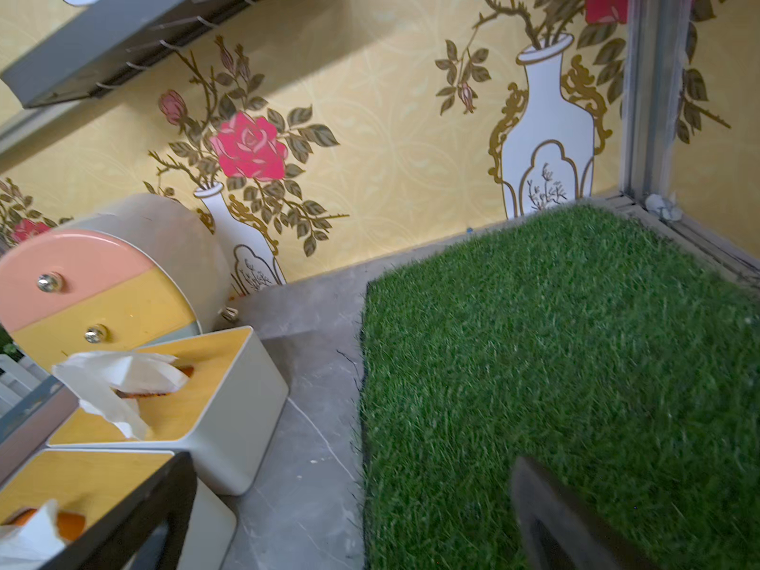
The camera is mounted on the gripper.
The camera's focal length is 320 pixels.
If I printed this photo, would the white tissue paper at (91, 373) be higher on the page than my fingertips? Yes.
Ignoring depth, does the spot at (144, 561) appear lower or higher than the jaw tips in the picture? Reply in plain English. The spot at (144, 561) is lower in the picture.
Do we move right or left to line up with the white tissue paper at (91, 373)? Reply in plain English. Aligning the TCP with the white tissue paper at (91, 373) requires a shift to the left.
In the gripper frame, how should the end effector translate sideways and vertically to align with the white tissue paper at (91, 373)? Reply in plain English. To center the white tissue paper at (91, 373) on the tool axis, the gripper moves 210 mm left and 87 mm down.
